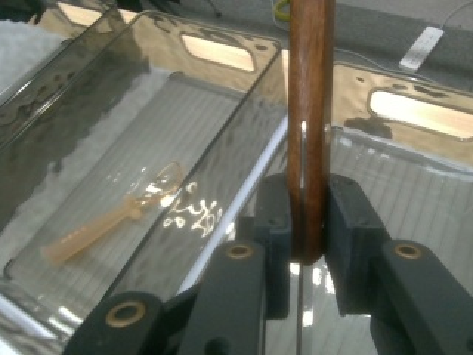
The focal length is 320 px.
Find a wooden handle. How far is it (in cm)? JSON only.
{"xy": [311, 40], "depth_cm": 8.1}
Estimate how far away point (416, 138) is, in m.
0.27
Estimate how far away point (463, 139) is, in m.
0.25
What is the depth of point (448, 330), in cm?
4.7
